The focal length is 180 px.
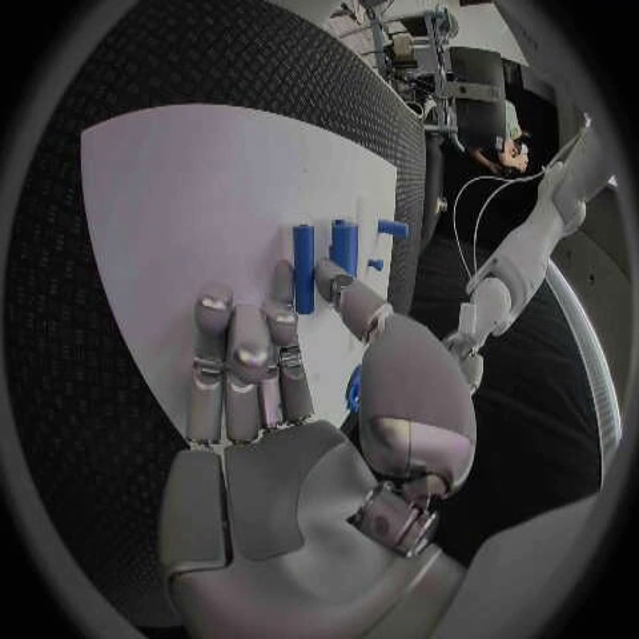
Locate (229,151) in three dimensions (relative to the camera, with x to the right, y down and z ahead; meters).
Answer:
(-0.047, -0.074, 0.076)

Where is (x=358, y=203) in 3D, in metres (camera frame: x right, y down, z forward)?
(0.050, -0.105, 0.184)

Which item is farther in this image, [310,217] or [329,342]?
[329,342]

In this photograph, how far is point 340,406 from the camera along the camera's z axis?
0.979 ft

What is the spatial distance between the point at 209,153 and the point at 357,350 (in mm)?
279

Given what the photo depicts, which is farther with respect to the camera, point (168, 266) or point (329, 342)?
point (329, 342)

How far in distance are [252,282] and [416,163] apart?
517 millimetres

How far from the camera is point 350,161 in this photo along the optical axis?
0.515ft

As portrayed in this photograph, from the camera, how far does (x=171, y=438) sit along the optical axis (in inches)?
3.44

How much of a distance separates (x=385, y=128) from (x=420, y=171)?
323 millimetres

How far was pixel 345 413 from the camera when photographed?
1.096 ft

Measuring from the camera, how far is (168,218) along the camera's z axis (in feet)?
0.209

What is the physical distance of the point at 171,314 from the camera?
7.6cm

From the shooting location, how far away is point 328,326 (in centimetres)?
19.7

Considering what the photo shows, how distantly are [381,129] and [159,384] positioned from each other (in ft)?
1.103

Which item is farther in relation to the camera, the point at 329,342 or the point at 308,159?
the point at 329,342

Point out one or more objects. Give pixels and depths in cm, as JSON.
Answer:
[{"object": "blue pegs", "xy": [345, 246], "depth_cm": 13.9}]

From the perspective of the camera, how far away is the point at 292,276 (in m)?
0.126
